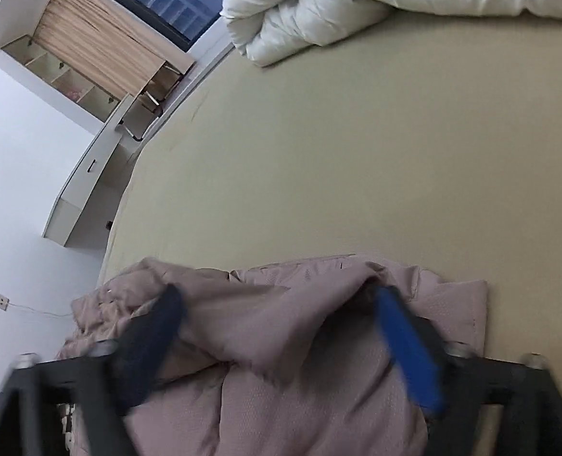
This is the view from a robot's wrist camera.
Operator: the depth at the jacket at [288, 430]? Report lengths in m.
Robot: 0.187
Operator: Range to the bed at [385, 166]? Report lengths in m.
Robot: 0.305
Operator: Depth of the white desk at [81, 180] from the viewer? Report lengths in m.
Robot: 1.742
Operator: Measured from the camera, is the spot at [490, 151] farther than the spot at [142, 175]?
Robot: No.
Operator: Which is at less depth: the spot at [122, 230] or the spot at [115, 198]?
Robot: spot at [122, 230]
